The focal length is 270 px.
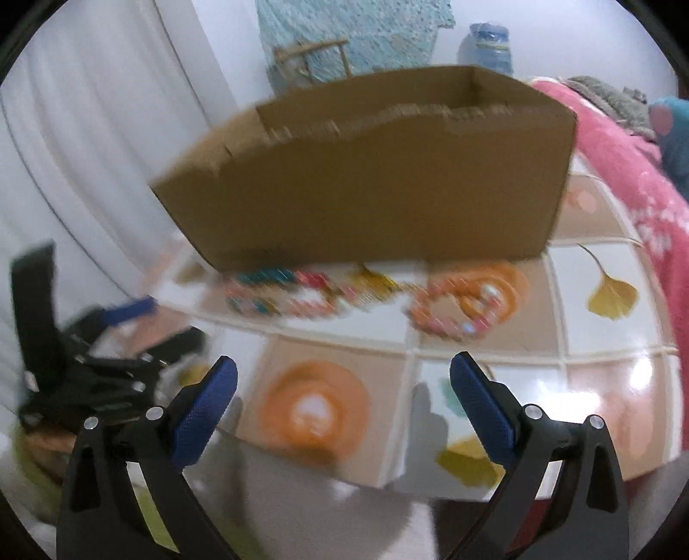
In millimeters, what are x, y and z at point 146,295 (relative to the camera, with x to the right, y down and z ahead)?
(-235, 13, 259)

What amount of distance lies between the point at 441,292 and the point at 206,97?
176.8cm

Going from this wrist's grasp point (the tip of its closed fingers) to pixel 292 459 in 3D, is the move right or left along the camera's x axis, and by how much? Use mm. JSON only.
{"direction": "left", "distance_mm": 28}

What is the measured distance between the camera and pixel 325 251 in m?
0.209

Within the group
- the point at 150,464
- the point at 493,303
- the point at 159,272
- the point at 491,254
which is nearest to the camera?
the point at 150,464

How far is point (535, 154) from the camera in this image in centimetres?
10.6

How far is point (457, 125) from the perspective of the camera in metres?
0.109

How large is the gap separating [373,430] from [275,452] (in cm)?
5.9

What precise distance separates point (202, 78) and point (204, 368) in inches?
67.87

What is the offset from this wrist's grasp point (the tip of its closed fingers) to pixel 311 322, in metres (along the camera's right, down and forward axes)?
(-0.021, -0.011, 0.046)

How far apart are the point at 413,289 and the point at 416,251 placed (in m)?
0.034

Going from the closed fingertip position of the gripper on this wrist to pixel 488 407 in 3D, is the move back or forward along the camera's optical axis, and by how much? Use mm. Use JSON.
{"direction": "back", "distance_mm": 58}

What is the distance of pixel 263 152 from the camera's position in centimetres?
14.4

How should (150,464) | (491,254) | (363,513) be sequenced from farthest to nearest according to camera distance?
(491,254) > (363,513) > (150,464)

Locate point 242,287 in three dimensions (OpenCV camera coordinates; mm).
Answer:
(-85, 2, 218)

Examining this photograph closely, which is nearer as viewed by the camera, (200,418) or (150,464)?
(150,464)

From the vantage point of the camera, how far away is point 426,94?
0.250 metres

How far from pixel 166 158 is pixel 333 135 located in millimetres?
1459

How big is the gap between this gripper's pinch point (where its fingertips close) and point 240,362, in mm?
83

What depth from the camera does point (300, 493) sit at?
117 mm

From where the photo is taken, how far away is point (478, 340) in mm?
134

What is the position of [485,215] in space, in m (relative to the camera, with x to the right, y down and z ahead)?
(0.094, -0.045, 0.150)

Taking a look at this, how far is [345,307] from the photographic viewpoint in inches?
6.91

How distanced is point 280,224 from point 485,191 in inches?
5.78

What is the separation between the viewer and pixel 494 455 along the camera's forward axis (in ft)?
0.200

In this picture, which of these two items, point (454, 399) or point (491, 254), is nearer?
point (454, 399)

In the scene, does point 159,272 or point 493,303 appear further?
point 159,272
